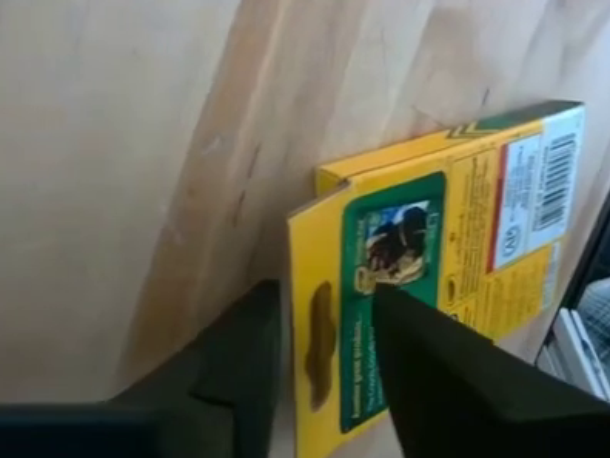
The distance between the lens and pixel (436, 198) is 0.107 meters.
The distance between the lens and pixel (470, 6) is 0.113 meters.
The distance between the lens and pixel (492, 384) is 0.065 meters.
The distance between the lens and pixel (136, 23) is 0.069 meters.
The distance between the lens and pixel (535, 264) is 0.147 meters.
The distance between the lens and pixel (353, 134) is 0.104 meters.
